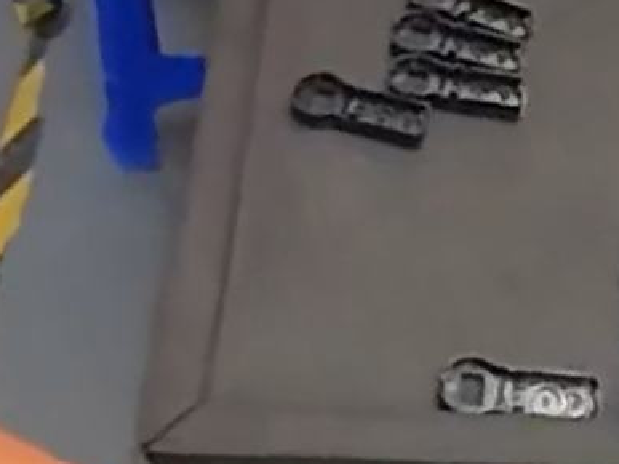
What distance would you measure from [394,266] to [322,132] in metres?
0.070

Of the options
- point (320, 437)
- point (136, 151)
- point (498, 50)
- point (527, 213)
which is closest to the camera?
point (320, 437)

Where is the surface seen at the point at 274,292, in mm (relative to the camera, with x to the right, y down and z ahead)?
(-12, 21, 455)

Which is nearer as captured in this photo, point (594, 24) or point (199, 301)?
point (199, 301)

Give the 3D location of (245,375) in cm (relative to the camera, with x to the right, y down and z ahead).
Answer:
(-2.1, 4.8, 43.6)

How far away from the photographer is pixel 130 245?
155.1 cm

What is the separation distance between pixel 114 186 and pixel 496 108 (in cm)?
108.3

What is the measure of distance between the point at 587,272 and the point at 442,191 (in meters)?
0.065

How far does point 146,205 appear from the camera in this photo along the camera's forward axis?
59.99 inches

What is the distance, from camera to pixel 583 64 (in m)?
0.508

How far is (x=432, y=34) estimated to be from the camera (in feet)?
1.698

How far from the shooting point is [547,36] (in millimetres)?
516

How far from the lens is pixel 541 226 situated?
1.500 feet

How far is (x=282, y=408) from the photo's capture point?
428 millimetres

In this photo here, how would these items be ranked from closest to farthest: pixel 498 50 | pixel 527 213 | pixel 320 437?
pixel 320 437 → pixel 527 213 → pixel 498 50

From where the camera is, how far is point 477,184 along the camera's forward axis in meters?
0.478

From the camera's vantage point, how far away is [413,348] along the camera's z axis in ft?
1.433

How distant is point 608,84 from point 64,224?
45.78 inches

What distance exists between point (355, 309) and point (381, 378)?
0.031 metres

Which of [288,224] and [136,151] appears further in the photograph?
[136,151]

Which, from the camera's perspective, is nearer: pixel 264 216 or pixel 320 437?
pixel 320 437

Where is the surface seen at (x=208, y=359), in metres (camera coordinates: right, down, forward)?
(-0.034, 0.043, 0.439)
